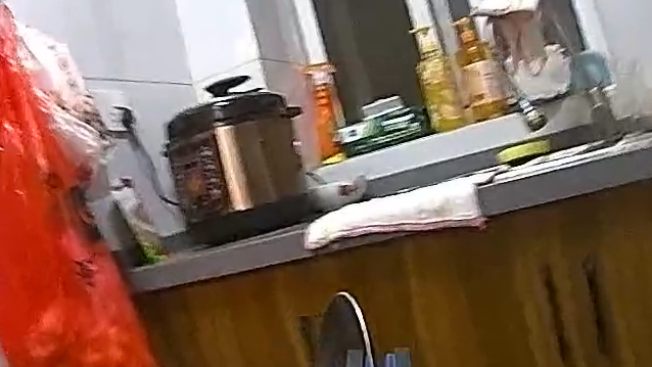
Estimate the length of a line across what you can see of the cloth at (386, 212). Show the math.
Actual size ≈ 26.1 cm
Opposite edges: (309, 224), (477, 200)
Size in pixels = √((477 - 309)² + (224 - 200)²) = 170 px
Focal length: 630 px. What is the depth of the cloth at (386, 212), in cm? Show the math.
Distance = focal length × actual size / size in pixels = 630 × 26.1 / 170 = 96.7 cm
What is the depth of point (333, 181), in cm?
153.2
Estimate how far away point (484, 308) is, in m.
0.933
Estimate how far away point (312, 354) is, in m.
1.033
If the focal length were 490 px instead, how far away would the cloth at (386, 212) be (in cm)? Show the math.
Distance = focal length × actual size / size in pixels = 490 × 26.1 / 170 = 75.2 cm
